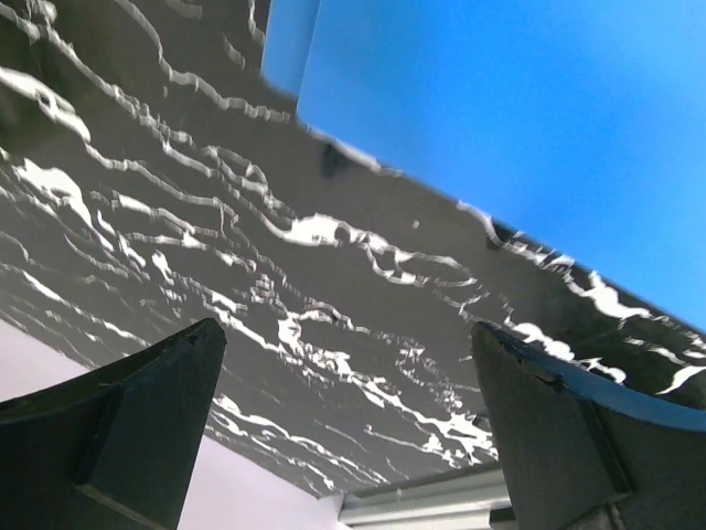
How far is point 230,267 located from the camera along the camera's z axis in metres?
0.21

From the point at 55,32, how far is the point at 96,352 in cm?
27.7

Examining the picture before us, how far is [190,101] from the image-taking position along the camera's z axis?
0.502ft

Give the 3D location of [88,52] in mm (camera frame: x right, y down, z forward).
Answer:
(-95, -78, 153)

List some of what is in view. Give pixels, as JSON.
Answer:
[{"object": "folder", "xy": [531, 123]}]

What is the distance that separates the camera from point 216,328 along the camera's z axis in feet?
0.46

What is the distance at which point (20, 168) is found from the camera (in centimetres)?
21.4

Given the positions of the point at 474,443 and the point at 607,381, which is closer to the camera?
the point at 607,381

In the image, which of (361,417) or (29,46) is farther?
(361,417)

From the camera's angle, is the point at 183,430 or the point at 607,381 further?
the point at 183,430

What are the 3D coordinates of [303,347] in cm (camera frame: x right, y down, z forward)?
(-2.9, 4.4, 24.3)

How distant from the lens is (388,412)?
0.27 metres

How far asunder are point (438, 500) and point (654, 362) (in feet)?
0.78

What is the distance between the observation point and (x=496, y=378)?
0.408 feet

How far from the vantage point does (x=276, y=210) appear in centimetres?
17.7

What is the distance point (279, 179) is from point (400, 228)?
0.164 ft

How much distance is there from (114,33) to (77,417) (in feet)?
0.44

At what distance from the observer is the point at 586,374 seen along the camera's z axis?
9.4cm
